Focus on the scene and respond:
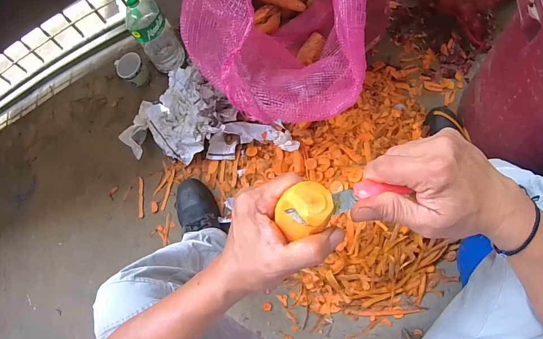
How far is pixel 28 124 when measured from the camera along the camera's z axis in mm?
1099

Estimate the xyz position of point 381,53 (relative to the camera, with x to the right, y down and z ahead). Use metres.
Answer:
(0.316, -0.334, 0.939)

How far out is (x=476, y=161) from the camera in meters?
0.25

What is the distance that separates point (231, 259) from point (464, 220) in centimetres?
19.4

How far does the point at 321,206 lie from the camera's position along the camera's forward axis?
257mm

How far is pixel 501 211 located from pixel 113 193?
992 millimetres

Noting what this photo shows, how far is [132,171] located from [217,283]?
30.26 inches

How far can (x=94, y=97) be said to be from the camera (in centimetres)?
105.7

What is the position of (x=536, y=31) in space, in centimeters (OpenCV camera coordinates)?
(41.2, -20.6, 39.8)

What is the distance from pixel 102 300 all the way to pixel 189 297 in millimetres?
168

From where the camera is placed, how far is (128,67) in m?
0.95

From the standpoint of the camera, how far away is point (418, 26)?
0.93 m

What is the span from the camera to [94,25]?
3.606 feet

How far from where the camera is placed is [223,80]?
1.863 ft

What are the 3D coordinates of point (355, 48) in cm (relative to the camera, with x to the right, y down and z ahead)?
(14.9, -21.6, 58.7)

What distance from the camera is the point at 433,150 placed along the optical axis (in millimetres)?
247

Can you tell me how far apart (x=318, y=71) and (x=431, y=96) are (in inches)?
17.44
